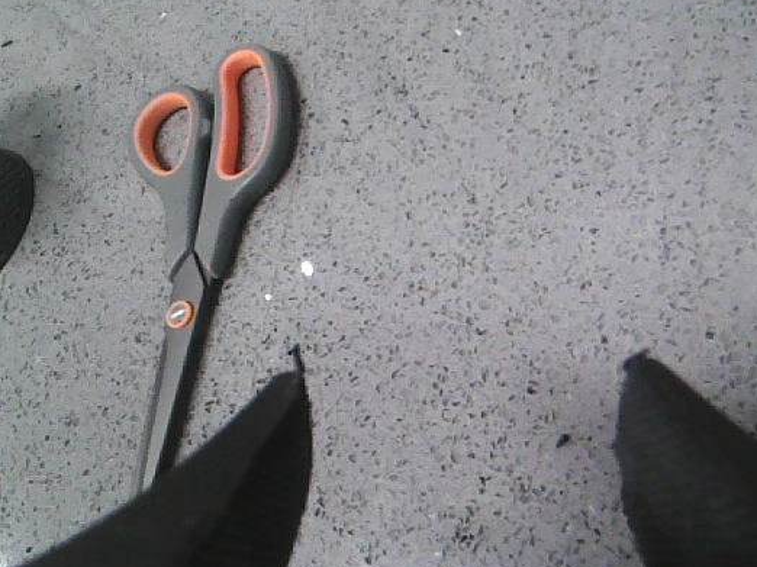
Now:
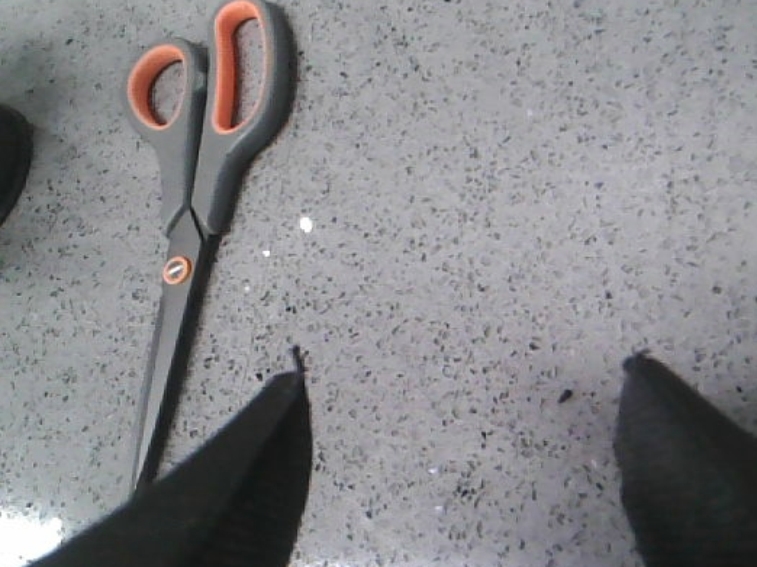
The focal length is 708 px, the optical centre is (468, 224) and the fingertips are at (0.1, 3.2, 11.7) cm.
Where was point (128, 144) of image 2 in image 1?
[133, 188]
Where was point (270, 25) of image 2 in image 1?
[274, 73]
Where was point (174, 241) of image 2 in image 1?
[177, 285]
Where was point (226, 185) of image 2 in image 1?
[229, 229]
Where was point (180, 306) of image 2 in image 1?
[182, 350]
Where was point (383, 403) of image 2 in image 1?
[382, 448]
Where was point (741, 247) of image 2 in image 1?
[733, 292]
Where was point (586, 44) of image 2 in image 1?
[580, 93]
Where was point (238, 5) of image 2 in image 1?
[243, 53]
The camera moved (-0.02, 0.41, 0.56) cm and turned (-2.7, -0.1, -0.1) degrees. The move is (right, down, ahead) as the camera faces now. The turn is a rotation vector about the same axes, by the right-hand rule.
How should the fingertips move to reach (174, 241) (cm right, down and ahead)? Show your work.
Match in image 1: (177, 285)
Lens distortion: small
Corrected for the turn = (177, 285) rotated by (2.7, 0.1, 0.1) degrees = (179, 251)
Parallax in y = 251 - 241 = 10 px
Pixels from centre = 251 - 224 = 27 px
Depth = (focal length * move down - pixels from centre * move ahead) / parallax = (708 * 0.41 - 27 * 0.56) / 10 = (290.28 - 15.12) / 10 = 275.16 / 10 = 27.5 cm
Right of the camera = (x - centre x) * depth / focal length = (174 - 468) * 27.5 / 708 = -11.4 cm
Down from the camera = (y - centre y) * depth / focal length = (241 - 224) * 27.5 / 708 = 0.7 cm
From the fingertips = (right, down, depth) - fingertips = (-11.4, 0.7, 27.5) - (0.1, 3.2, 11.7) = (-11.5, -2.5, 15.8) cm
Would closing now pinch that exact spot? no
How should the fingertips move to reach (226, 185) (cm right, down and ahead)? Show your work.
Match in image 1: (229, 229)
Lens distortion: small, but the point shifts too little to triangulate reliably
Depth ≈ 27.4 cm
Right of the camera = (x - centre x) * depth / focal length = (226 - 468) * 27.4 / 708 = -9.4 cm
Down from the camera = (y - centre y) * depth / focal length = (185 - 224) * 27.4 / 708 = -1.5 cm
From the fingertips = (right, down, depth) - fingertips = (-9.4, -1.5, 27.4) - (0.1, 3.2, 11.7) = (-9.5, -4.7, 15.7) cm
Would closing now pinch that exact spot? no
